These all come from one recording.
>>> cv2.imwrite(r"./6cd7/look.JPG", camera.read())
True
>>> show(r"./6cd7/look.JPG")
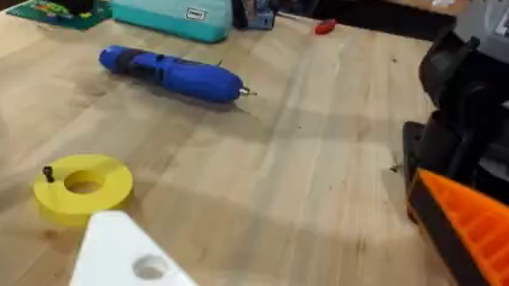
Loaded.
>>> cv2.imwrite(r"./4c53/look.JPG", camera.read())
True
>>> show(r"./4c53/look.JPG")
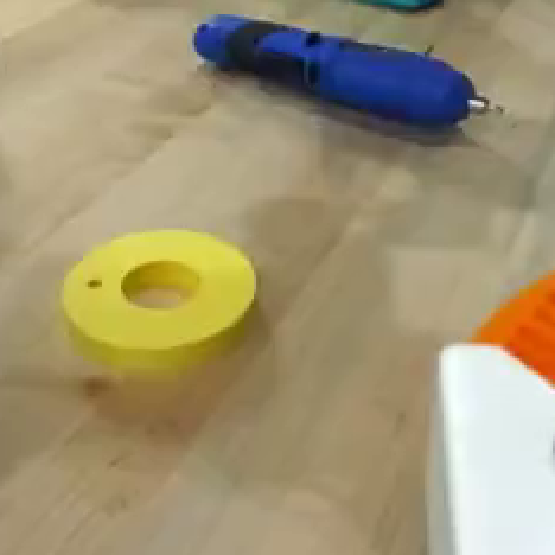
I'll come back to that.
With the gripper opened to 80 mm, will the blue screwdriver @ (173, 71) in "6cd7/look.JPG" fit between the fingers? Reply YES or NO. YES.
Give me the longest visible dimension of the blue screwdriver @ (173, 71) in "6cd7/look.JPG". Best guess, 212 mm.
